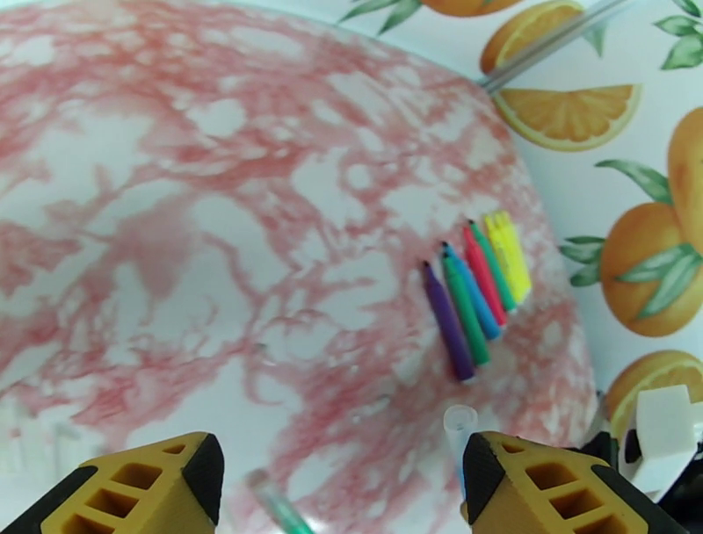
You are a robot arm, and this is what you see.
my fingertips and the blue marker at (489, 325), less than 66 cm apart? Yes or no?
yes
Give the along-axis distance from the fingertip plane to the red marker at (474, 255). (in centimeters)
about 29.9 cm
Does the end effector need a leftward or rightward shift to align with the green pen at (455, 282)?
right
How far ahead of the fingertips, along the gripper's axis, is the green pen at (455, 282) in centimeters?
about 25.1 cm
Estimate the left/right move needed to align the gripper with the red marker at (474, 255). (in centimeters)
right by 14.3 cm
